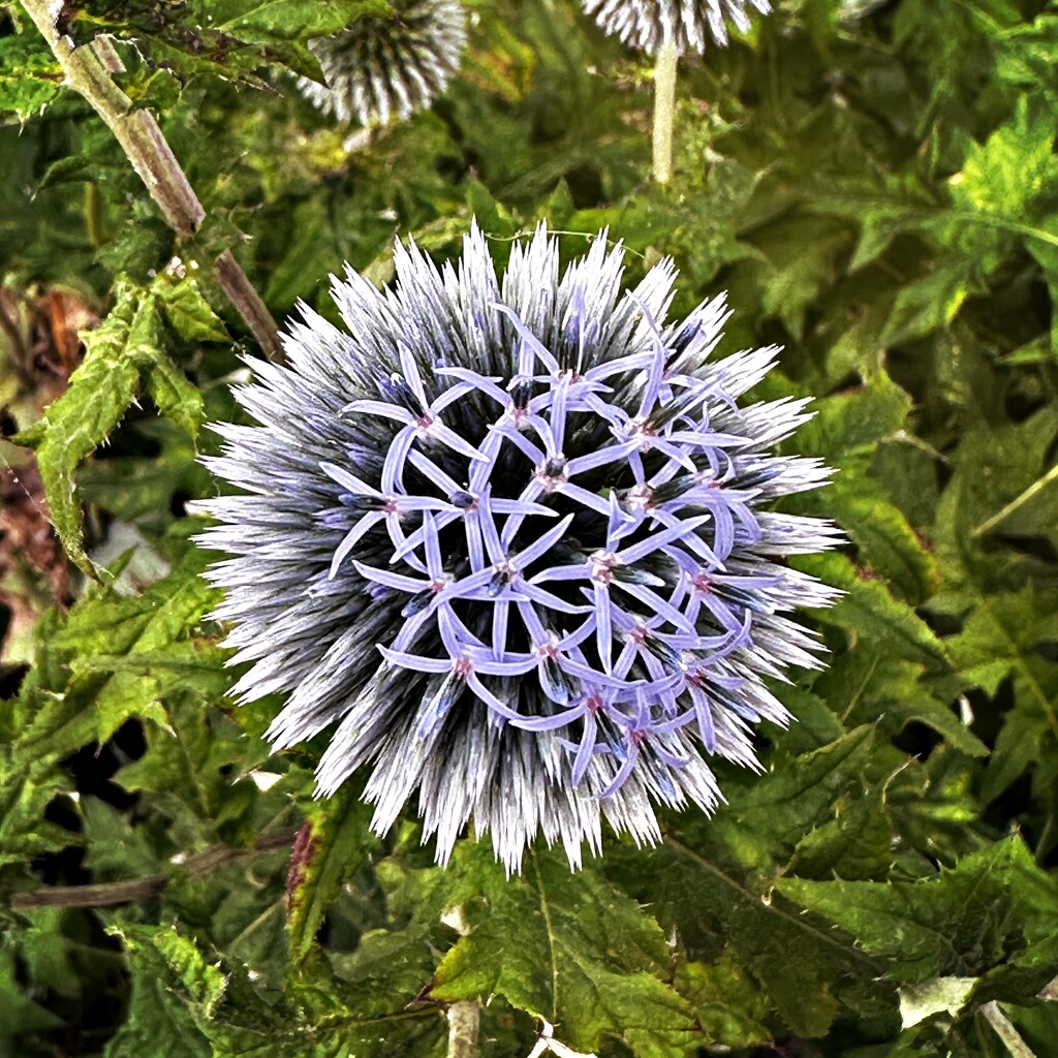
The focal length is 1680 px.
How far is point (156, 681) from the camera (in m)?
0.15
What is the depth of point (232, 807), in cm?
17.1
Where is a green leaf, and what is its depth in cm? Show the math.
Location: (105, 404)
Edge pixels: (53, 523), (157, 294)
Span in pixels = sqrt((157 - 53)**2 + (523 - 294)**2) = 252 px
Physical span ~ 2.0 cm
Distance from the camera = focal length * physical span / span in pixels = 1680 * 2.0 / 252 = 13.3 cm
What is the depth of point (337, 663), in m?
0.14
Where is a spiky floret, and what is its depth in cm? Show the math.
Location: (518, 542)
Edge pixels: (301, 310), (750, 765)
Span in pixels = sqrt((750 - 301)**2 + (765 - 310)**2) = 639 px
Physical span ~ 5.2 cm
Distance from the camera = focal length * physical span / span in pixels = 1680 * 5.2 / 639 = 13.7 cm
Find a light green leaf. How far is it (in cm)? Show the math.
Location: (324, 864)
Edge pixels: (291, 955), (352, 789)
Span in pixels = sqrt((352 - 291)**2 + (955 - 789)**2) = 177 px
Physical span ~ 1.4 cm
Distance from the camera = focal length * physical span / span in pixels = 1680 * 1.4 / 177 = 13.3 cm
